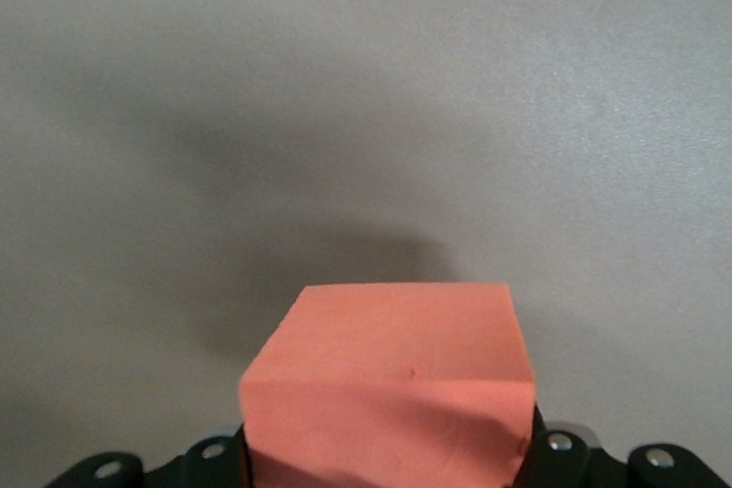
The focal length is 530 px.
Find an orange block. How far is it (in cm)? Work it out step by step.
Location: (388, 395)
Edges: (240, 403), (533, 403)
Span in the image = 533 - 240 = 293 px
True span ≈ 6.1 cm
Depth = focal length · true span / span in the image = 530 · 6.1 / 293 = 11.0 cm
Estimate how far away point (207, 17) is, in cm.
20.5
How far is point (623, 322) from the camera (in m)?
0.219
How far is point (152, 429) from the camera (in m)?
0.234
